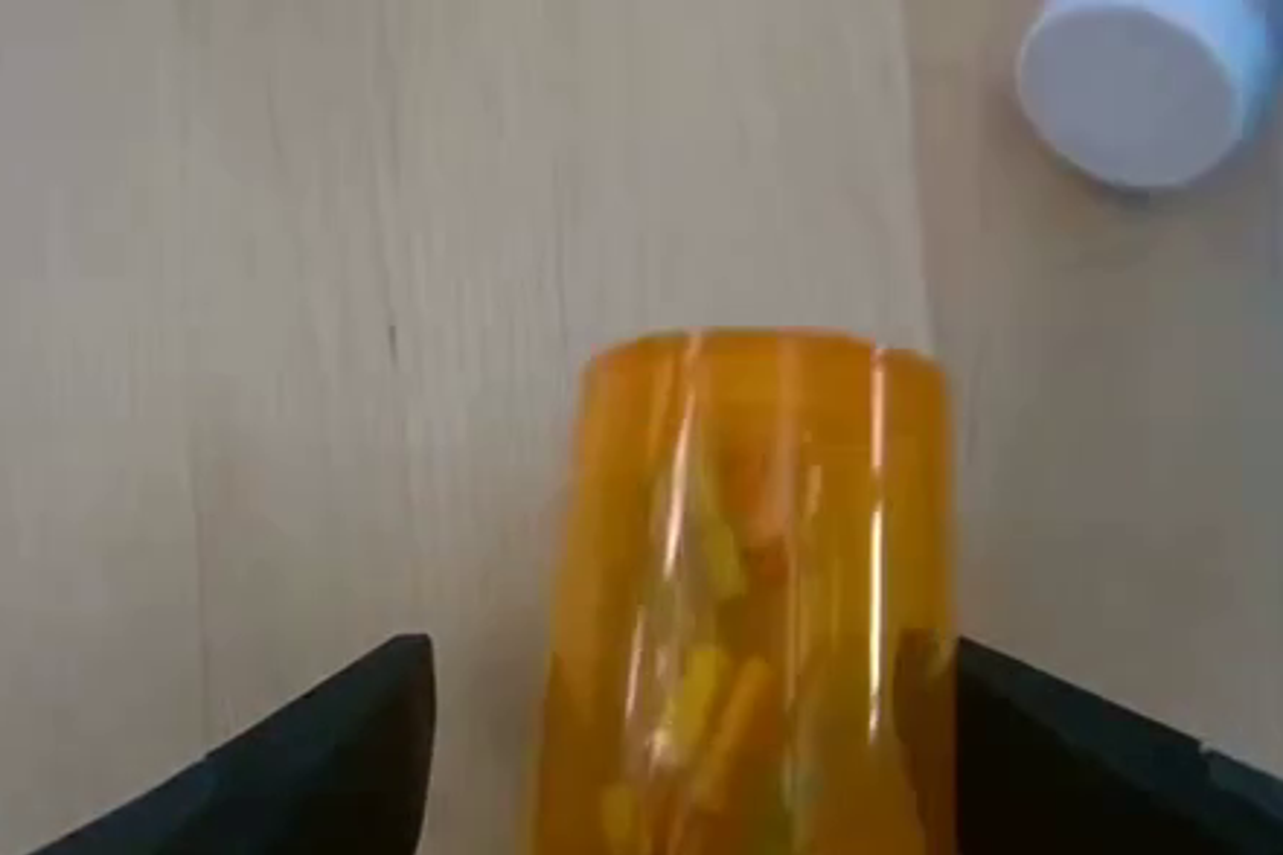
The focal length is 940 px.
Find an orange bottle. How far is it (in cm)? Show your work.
Position in the image: (766, 670)
Edge pixels: (548, 687), (952, 687)
Size in pixels = 952 − 548 = 404 px
Physical size ≈ 4.1 cm
Distance = focal length × physical size ÷ size in pixels = 940 × 4.1 ÷ 404 = 9.5 cm
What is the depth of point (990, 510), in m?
0.120
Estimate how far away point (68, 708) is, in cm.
11.5
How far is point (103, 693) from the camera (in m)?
0.115
